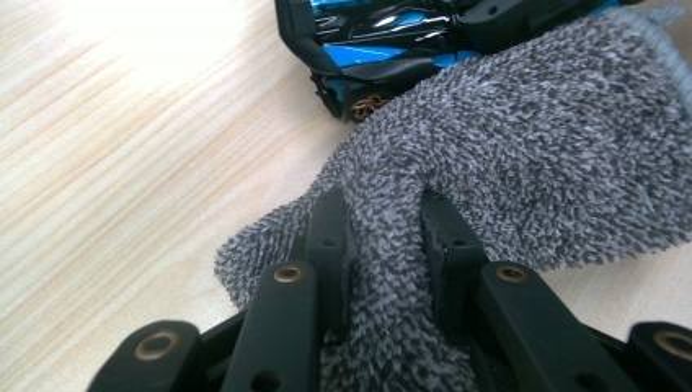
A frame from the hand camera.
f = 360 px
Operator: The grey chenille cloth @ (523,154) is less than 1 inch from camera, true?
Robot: Nope
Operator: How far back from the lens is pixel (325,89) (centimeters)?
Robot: Approx. 13.7 centimeters
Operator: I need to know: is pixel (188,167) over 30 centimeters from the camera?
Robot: Nope
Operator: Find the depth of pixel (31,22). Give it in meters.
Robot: Approx. 0.170 meters
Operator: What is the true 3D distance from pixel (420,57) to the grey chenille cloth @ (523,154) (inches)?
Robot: Approx. 2.5 inches
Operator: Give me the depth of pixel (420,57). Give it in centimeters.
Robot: Approx. 13.1 centimeters
